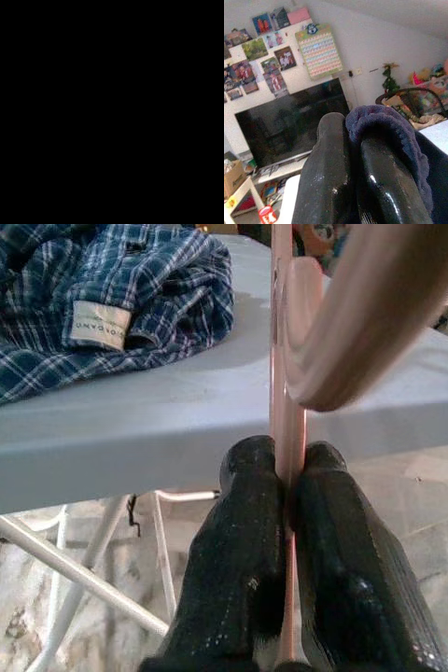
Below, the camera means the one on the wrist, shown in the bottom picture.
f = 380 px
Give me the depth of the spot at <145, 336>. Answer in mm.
235 mm

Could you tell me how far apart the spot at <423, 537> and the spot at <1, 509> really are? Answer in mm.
1152 mm

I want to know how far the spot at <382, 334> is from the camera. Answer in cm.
5.9 cm

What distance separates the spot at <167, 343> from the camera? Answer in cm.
24.9 cm

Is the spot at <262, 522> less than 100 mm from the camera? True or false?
true

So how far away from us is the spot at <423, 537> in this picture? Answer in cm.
109.0 cm

